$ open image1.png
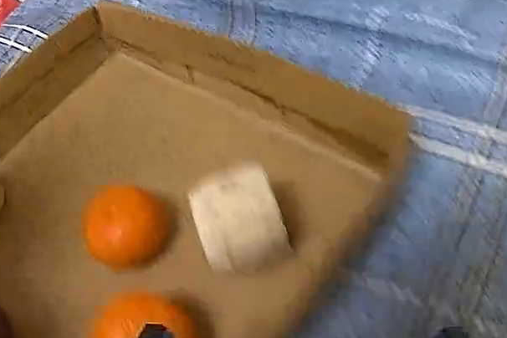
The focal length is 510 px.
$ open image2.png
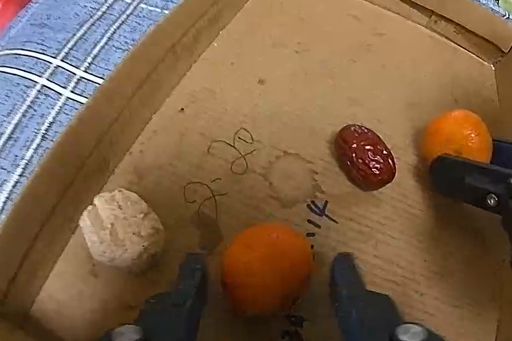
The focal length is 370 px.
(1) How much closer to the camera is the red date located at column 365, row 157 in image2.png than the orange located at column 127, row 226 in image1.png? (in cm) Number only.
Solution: 3.3
